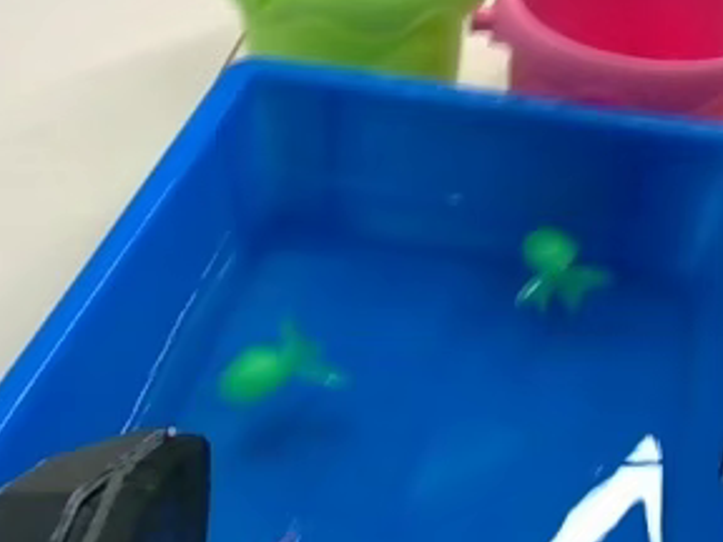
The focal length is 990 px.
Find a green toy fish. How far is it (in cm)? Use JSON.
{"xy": [551, 249], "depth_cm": 36.6}
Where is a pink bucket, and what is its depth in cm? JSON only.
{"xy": [628, 23], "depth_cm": 44.5}
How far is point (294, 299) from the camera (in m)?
0.368
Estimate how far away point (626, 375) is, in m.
0.343
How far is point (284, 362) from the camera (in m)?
0.319
